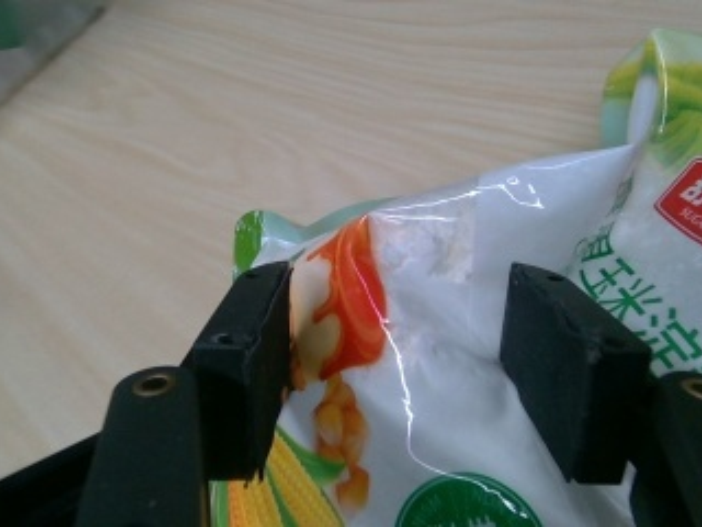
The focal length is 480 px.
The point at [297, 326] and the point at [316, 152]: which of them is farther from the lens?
the point at [316, 152]

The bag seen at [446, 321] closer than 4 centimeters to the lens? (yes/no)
no

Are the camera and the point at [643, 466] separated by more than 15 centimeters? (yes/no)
no

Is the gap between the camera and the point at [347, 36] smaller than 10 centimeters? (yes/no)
no

